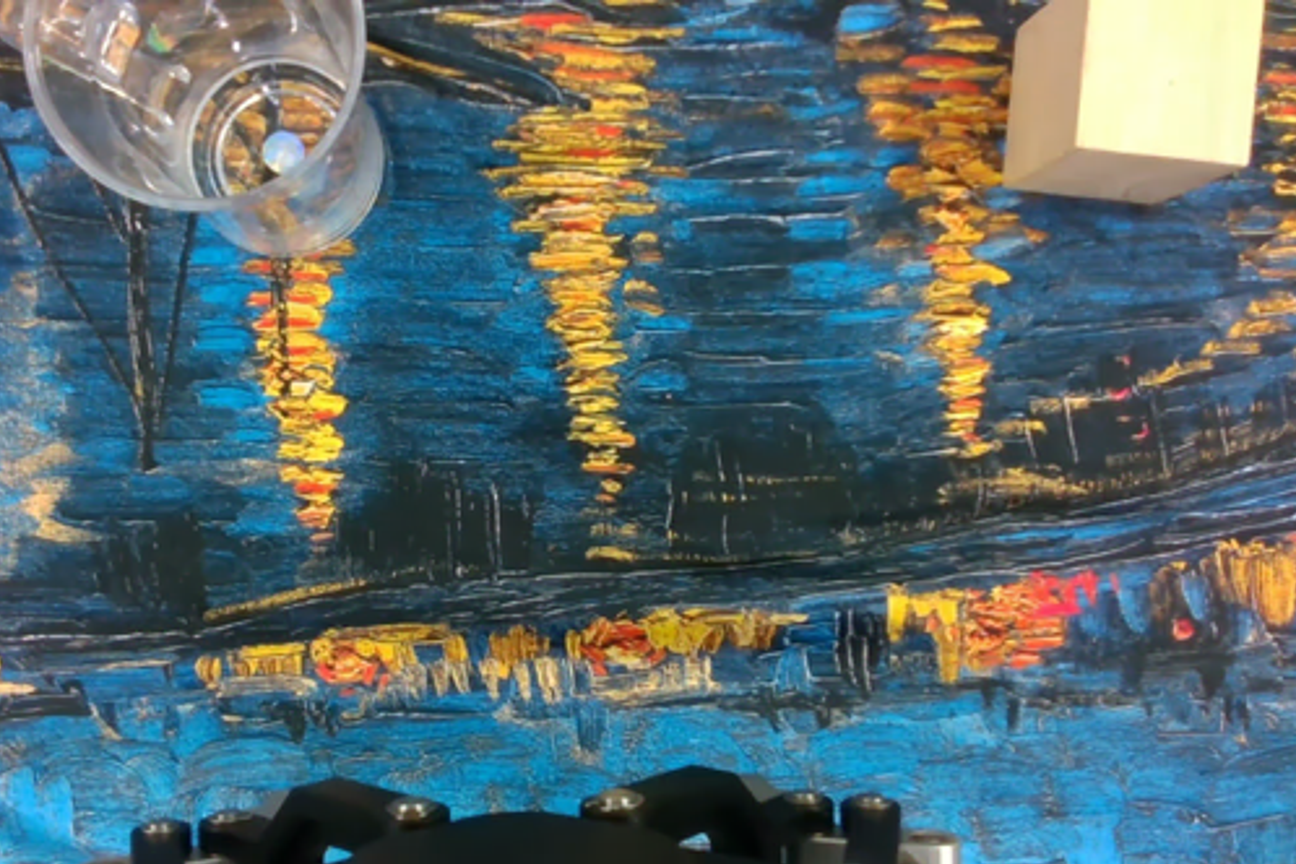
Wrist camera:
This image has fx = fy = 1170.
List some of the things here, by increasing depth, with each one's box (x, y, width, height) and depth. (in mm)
- wooden block: [1005, 0, 260, 203], 389 mm
- small white ball: [263, 130, 44, 44], 440 mm

